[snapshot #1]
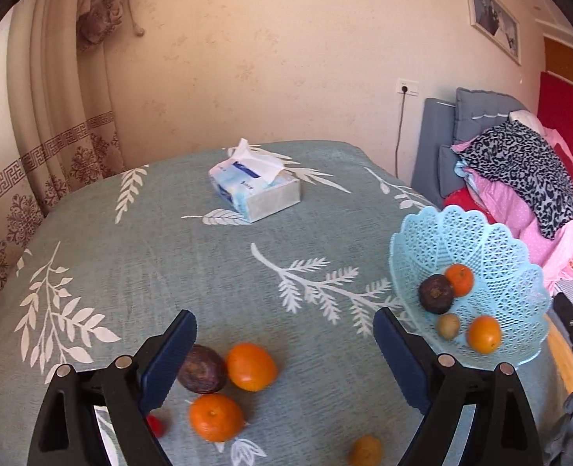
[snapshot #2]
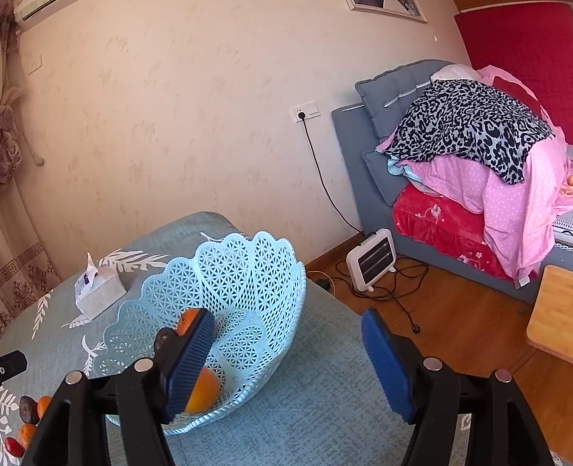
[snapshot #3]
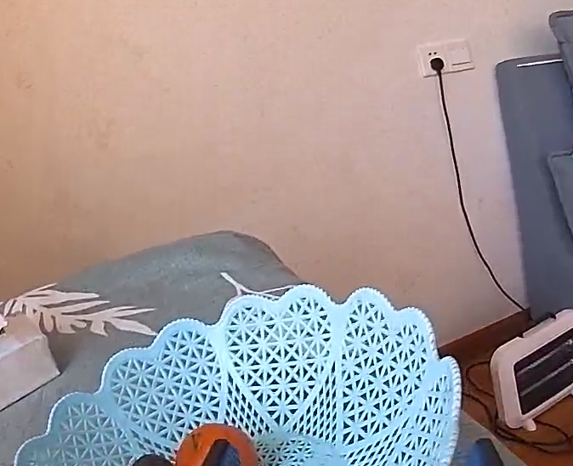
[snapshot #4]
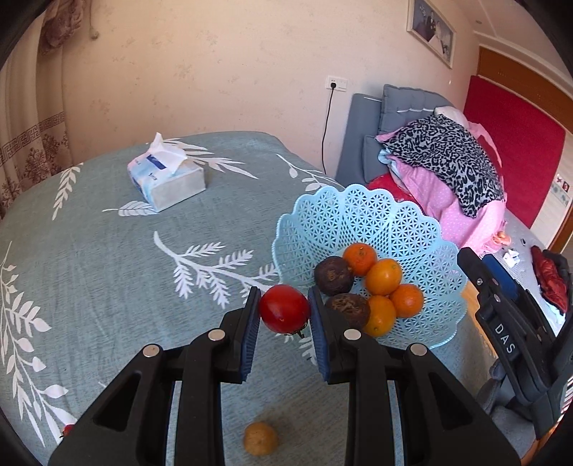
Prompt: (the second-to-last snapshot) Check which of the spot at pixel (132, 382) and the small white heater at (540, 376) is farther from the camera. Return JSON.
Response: {"result": "small white heater at (540, 376)"}

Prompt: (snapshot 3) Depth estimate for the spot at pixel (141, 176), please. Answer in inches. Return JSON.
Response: {"result_in": 47.8}

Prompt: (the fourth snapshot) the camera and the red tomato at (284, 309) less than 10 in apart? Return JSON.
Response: {"result": true}

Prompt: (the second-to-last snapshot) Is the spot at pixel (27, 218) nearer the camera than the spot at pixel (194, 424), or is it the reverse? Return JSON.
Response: {"result": "spot at pixel (194, 424)"}

